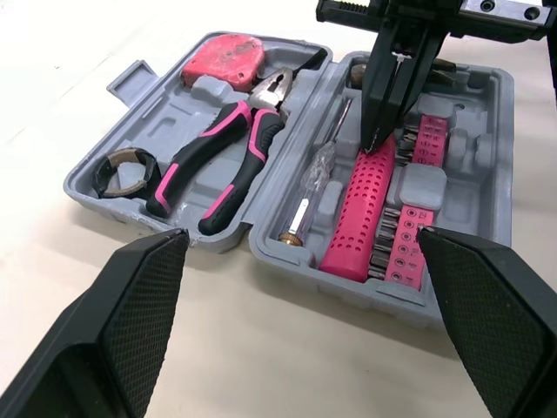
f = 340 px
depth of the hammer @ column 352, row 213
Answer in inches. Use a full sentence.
Along the camera's viewing axis, the hammer @ column 352, row 213 is 6.8 in out.
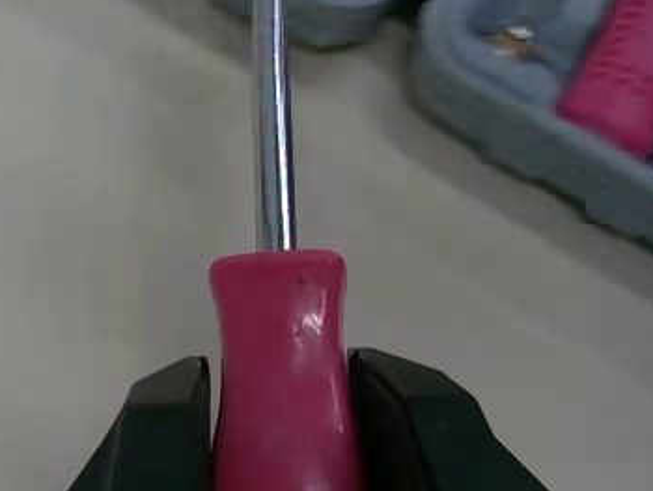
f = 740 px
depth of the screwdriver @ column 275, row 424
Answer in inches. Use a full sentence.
Along the camera's viewing axis, the screwdriver @ column 275, row 424 is 3.2 in out.
